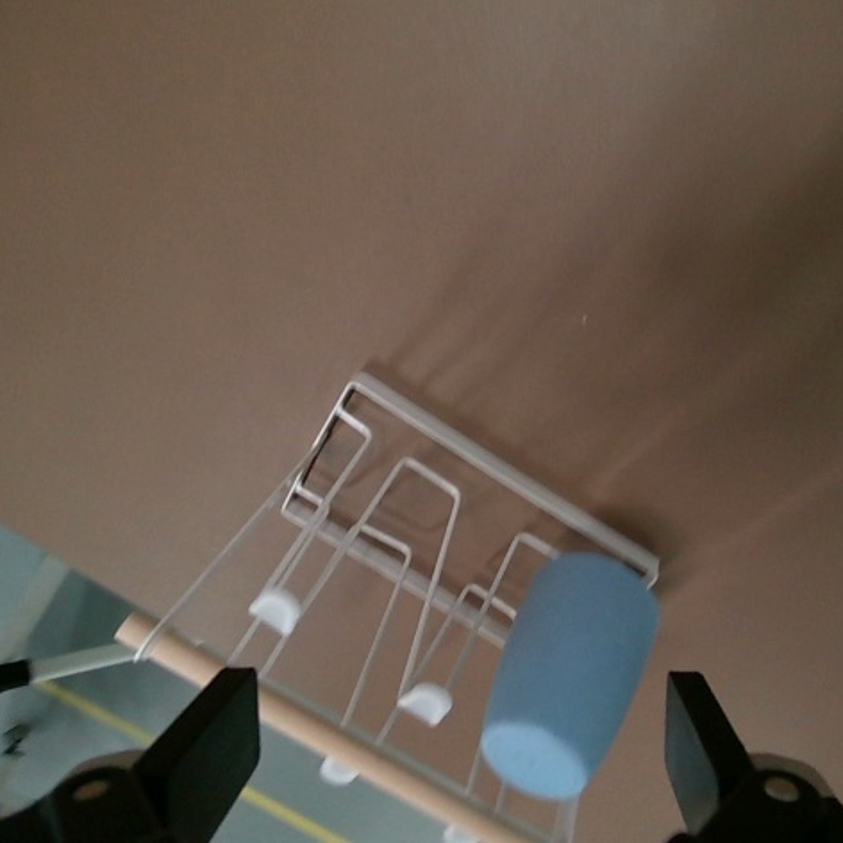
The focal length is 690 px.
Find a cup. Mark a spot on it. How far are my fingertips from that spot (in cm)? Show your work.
Where the fingertips would meet: pixel (465, 683), depth ≈ 16.4 cm
Cup: pixel (572, 674), depth ≈ 33.4 cm
Forward = object depth - fingertip depth = 33.4 - 16.4 = 17.0 cm
Right of the fingertips ≈ 4.1 cm
Down from the fingertips ≈ 6.0 cm
Total distance = √(forward² + right² + down²) = √(17.0² + 4.1² + 6.0²) = 18.5 cm
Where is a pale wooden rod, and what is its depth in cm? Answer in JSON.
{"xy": [290, 715], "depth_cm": 32.2}
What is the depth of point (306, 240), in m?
0.38
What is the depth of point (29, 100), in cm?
37.4
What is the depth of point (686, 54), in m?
0.29
